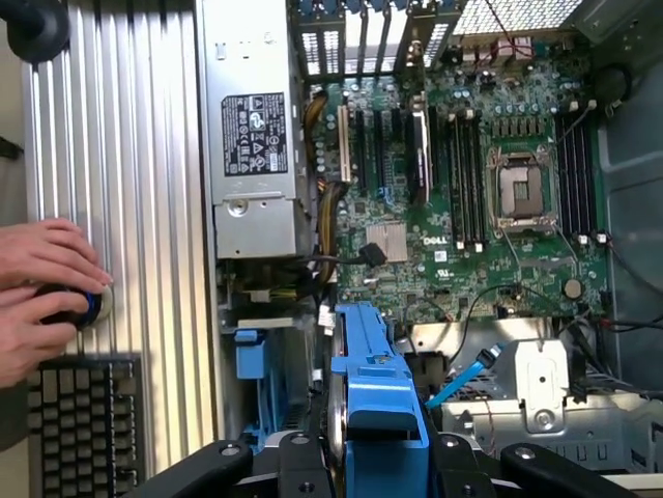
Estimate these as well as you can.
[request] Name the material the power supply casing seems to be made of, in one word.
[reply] Metal
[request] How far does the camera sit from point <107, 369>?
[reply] Close to 46.3 centimeters.
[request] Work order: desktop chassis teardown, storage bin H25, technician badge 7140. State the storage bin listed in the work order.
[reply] Bin H25
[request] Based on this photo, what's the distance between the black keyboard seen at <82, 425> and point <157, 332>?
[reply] I'd say 12.9 centimeters.
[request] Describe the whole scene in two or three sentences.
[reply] An open desktop computer case shows a green Dell motherboard, a silver power supply and various cables, with a blue and black gripper reaching in from the bottom. To the left is a ribbed silvery surface with a black keyboard, and a person's hands are holding a small dark round object there.
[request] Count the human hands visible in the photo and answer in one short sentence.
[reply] There are two human hands visible.
